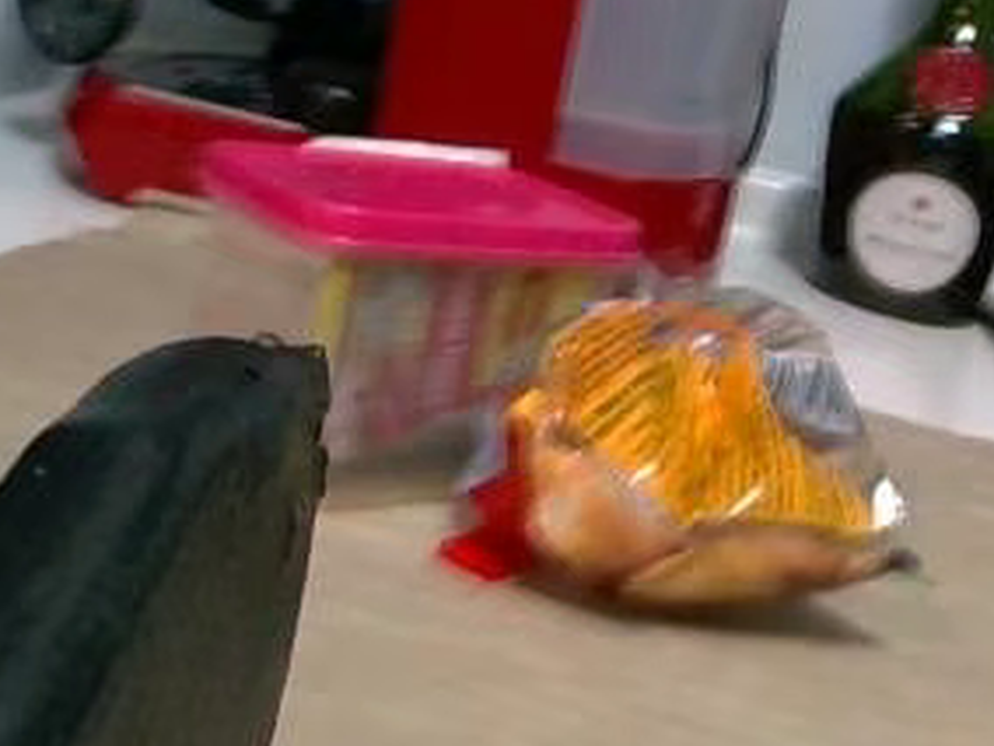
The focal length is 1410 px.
### Scanning this image right to left, as in Arabic, would you reach the pink lid after or before the centre?
after

### If a laser pointer held at the snack packet located at (687, 464) put its dot on the pink lid, in which direction across the image was it shining, left or right?
left

### Reading the photo row by row from the top, which of the pink lid or the snack packet located at (687, 464) would you reach first?
the pink lid

